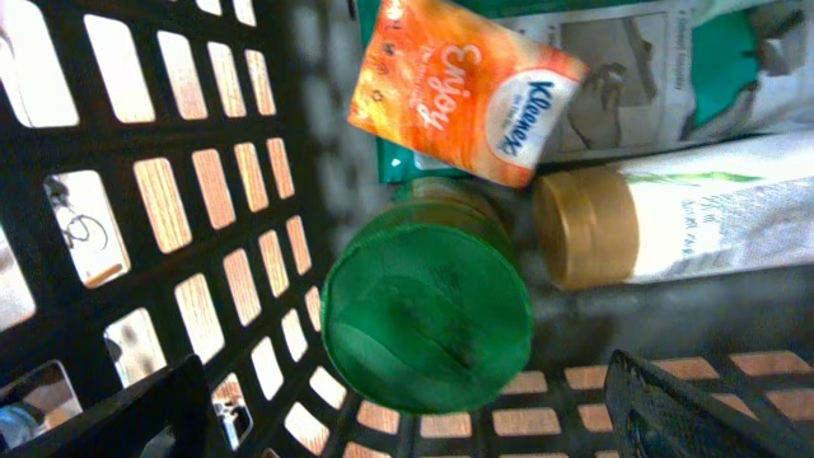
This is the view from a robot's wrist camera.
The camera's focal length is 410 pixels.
**Question:** For 'the gripper does not have the lid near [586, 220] on its ___ side' to be inaccurate in the camera view, which word goes in the blank, right or left?
[A] left
[B] right
**Answer:** [B]

**Question:** If someone meant to list the green-lidded jar and the lid from left to right but mistakenly went right to left, which would they name first, the green-lidded jar or the lid?
[A] the lid
[B] the green-lidded jar
**Answer:** [A]

**Question:** To drag a selection box from the center of the green-lidded jar to the center of the lid in top-origin pixel coordinates, would the y displacement be negative or positive?
[A] positive
[B] negative
**Answer:** [B]

**Question:** Does a band rising from the image's bottom edge touch the lid before it touches the green-lidded jar?
[A] no
[B] yes
**Answer:** [A]

